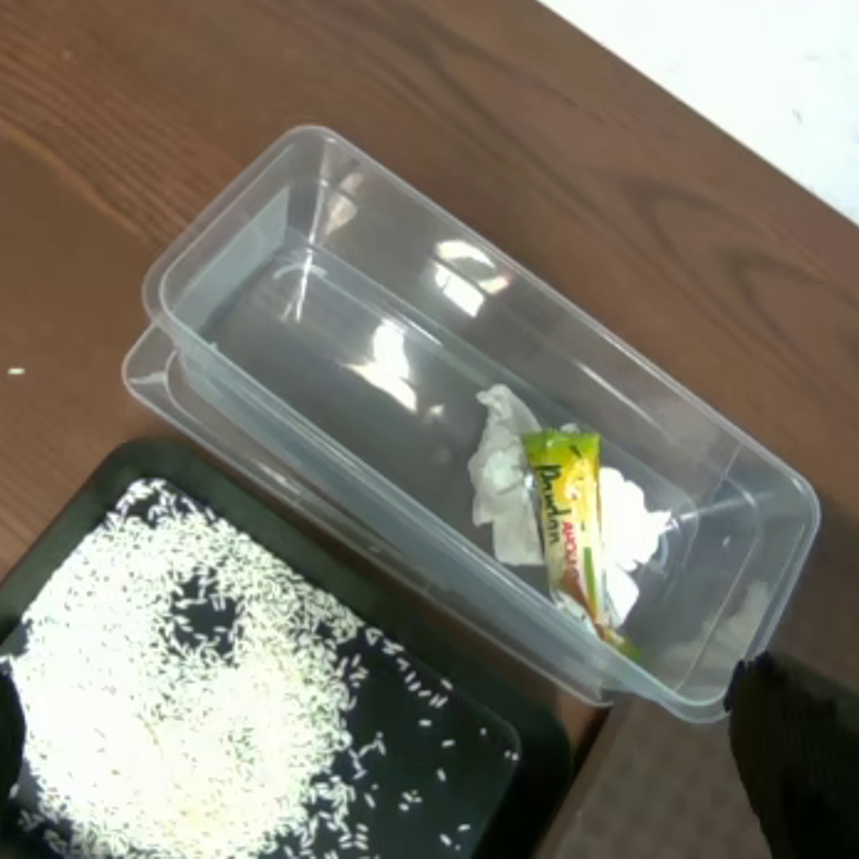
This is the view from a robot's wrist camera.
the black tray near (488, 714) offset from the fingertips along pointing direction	9 inches
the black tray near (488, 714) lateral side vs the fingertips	right
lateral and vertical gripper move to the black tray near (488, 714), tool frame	right 2 inches / down 10 inches
